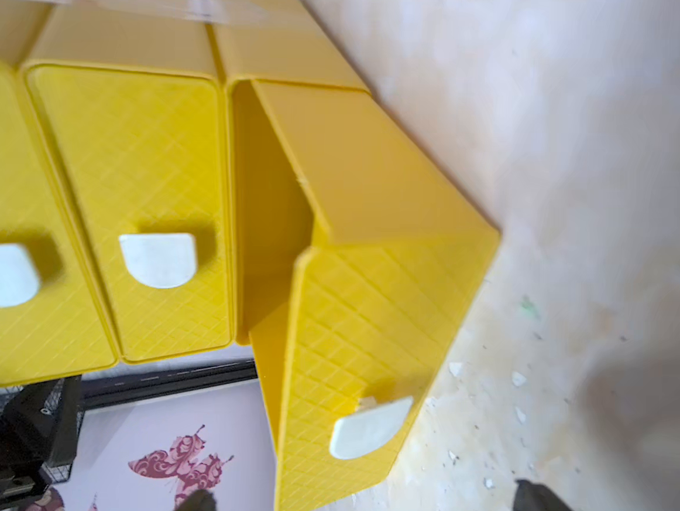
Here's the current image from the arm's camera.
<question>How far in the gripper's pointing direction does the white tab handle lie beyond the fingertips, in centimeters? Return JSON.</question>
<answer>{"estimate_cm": 6.6}</answer>
